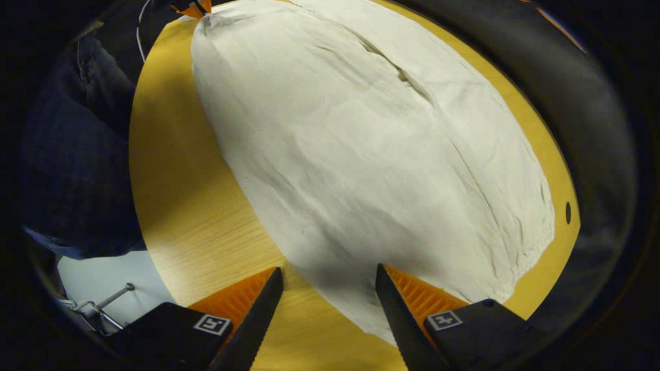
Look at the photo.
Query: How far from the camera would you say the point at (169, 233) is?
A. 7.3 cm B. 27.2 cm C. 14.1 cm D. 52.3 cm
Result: C
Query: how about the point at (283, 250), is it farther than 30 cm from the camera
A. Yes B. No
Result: B
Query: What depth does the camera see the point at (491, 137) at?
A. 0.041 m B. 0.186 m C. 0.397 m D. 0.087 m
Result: B
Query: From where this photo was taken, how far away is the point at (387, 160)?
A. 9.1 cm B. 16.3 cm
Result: B
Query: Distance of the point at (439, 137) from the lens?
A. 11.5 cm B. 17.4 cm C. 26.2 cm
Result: B
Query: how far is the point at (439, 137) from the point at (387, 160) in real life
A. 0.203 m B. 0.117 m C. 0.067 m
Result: C
